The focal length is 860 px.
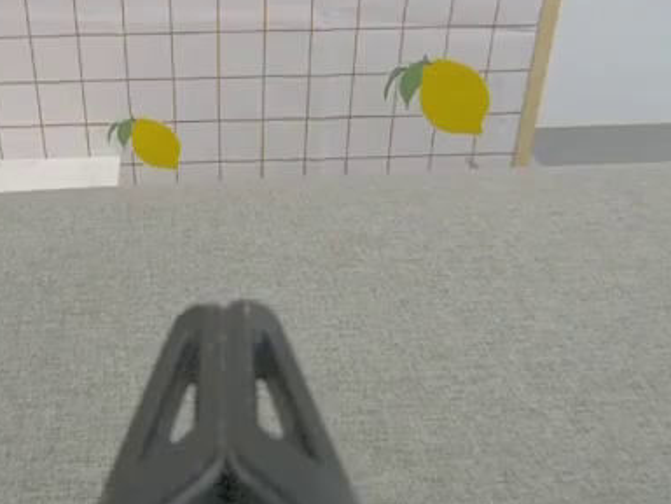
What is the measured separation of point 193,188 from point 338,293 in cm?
12.3

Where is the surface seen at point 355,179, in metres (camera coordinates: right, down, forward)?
(0.008, -0.040, 0.476)

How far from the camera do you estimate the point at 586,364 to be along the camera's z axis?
1.102 ft

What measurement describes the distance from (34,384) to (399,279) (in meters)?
0.161

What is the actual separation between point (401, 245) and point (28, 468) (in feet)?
0.660

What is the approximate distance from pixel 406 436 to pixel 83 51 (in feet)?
2.354

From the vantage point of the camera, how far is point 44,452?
0.908 ft

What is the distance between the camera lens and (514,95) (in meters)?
1.015

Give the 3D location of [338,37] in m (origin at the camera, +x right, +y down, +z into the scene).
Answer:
(-0.002, -0.230, 0.939)

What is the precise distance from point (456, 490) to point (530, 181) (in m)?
0.242

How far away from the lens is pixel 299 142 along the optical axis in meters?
0.996

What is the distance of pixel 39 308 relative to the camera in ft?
1.132

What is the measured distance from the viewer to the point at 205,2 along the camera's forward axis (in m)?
0.889

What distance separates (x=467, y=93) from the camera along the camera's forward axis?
1.003 metres

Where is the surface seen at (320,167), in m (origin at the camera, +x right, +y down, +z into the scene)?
(-0.022, -0.099, 1.016)

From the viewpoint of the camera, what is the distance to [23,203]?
1.400 ft

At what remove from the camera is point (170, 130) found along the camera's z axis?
0.958 meters
